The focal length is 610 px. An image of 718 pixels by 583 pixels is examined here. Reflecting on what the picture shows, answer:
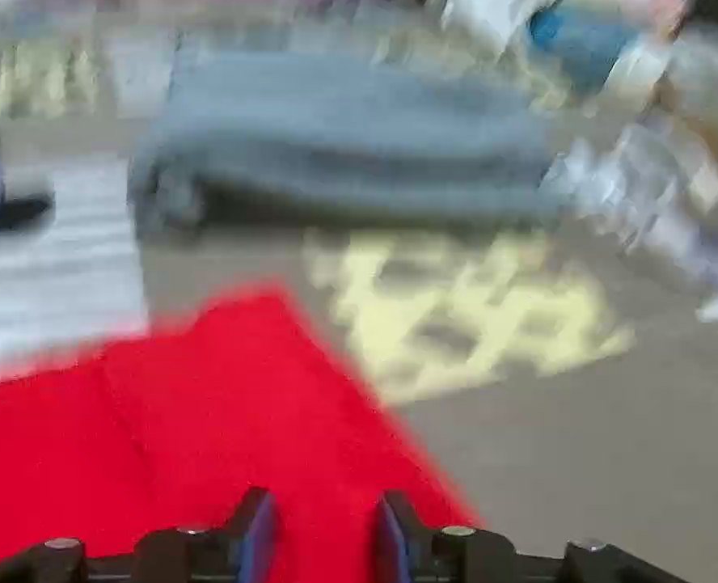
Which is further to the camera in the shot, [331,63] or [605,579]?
[331,63]

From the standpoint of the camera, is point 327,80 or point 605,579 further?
point 327,80

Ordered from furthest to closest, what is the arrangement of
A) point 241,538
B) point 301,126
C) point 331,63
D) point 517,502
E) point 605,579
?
point 331,63, point 301,126, point 517,502, point 241,538, point 605,579

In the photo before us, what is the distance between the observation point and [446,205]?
11.36 inches

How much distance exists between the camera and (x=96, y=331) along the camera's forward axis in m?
0.198

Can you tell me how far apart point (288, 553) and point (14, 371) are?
0.368 feet

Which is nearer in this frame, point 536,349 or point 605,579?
point 605,579

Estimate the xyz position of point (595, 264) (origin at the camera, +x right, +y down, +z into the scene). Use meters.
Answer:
(0.118, -0.015, 0.285)

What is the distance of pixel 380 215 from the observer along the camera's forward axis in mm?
278

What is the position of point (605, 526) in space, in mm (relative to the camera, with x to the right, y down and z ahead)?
(76, 69, 163)

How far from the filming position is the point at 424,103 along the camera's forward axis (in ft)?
0.960

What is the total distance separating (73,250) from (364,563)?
179 millimetres

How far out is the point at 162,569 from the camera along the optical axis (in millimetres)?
81

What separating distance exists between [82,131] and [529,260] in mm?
272

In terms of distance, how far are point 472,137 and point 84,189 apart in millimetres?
196

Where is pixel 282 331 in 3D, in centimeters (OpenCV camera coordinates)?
(-2.4, 1.3, 19.1)

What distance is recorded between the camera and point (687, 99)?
1.065 ft

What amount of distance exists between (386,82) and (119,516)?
0.244 meters

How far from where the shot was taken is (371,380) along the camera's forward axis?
20.1 cm

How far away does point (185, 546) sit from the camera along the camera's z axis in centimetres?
9.2

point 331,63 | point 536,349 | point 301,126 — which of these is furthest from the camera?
point 331,63

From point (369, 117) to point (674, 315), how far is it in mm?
173

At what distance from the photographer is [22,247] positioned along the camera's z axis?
232 millimetres
